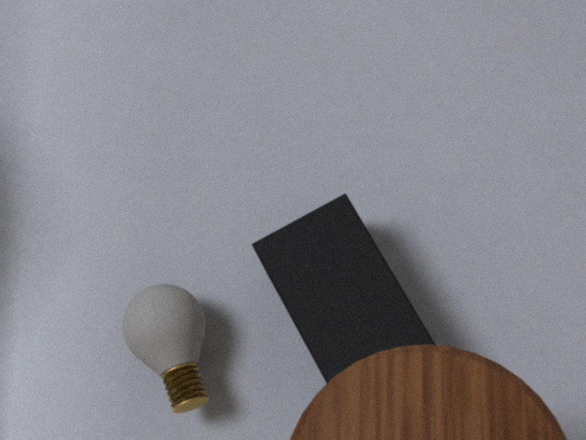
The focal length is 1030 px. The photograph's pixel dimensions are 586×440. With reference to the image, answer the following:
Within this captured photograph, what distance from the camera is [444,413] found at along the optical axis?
0.697ft

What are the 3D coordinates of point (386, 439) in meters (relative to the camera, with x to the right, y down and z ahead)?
(0.019, 0.045, 0.212)

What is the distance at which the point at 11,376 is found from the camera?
0.337 meters

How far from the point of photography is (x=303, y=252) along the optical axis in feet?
1.014

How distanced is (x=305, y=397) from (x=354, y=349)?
0.034 m

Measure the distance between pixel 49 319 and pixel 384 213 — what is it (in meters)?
0.117

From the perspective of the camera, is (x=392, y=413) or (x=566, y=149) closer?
(x=392, y=413)

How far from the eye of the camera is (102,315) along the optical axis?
34.0 centimetres

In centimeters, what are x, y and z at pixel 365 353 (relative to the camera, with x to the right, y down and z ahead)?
(2.1, 3.9, 29.6)

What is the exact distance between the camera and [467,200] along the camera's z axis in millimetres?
337

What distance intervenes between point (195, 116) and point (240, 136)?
18mm

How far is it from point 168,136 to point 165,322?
0.078m

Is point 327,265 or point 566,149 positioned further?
point 566,149

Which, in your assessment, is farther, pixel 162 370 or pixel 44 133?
pixel 44 133

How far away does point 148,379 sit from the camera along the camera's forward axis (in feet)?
1.086

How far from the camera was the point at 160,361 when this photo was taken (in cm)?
31.2

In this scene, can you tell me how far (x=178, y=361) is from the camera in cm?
31.2
